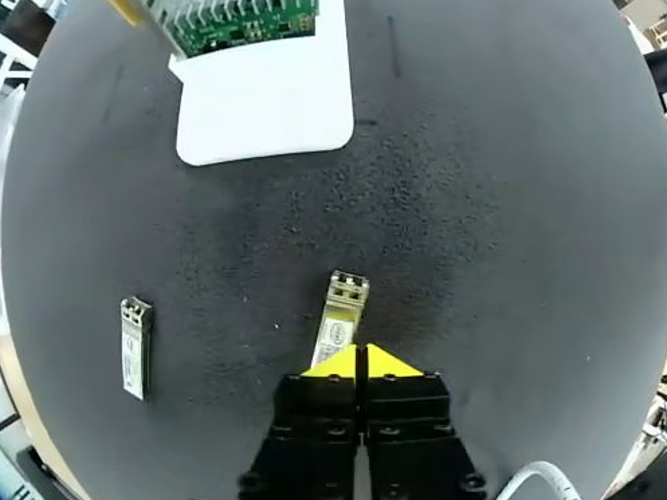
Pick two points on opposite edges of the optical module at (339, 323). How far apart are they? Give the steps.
Physical span ≈ 1.5 cm
Edge pixels: (321, 319), (357, 327)
Span in the image = √((357 − 321)² + (327 − 319)²) = 37 px
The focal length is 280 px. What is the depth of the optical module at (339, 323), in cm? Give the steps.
Distance = focal length × physical span / span in the image = 280 × 1.5 / 37 = 11.4 cm
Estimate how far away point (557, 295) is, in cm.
12.6
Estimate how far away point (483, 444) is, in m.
0.12
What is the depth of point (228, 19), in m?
0.06
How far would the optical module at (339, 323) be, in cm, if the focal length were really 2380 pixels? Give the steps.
Distance = focal length × physical span / span in the image = 2380 × 1.5 / 37 = 96.5 cm
